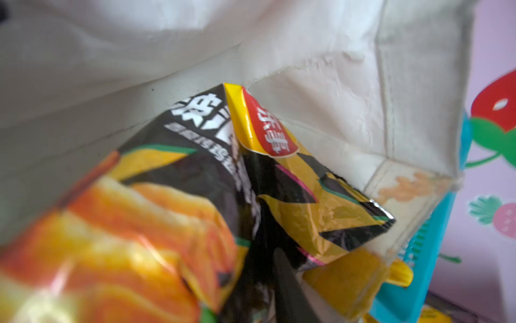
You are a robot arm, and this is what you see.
In the wrist camera image, what side-to-side and up-down translation aligns the tool tip with the blue basket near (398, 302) in cm? Use a full sentence.
Aiming the tool tip at the blue basket without moving forward requires 20 centimetres to the right and 19 centimetres down.
Depth reading at the blue basket in cm? Use a full sentence.
The distance from the camera to the blue basket is 25 centimetres.
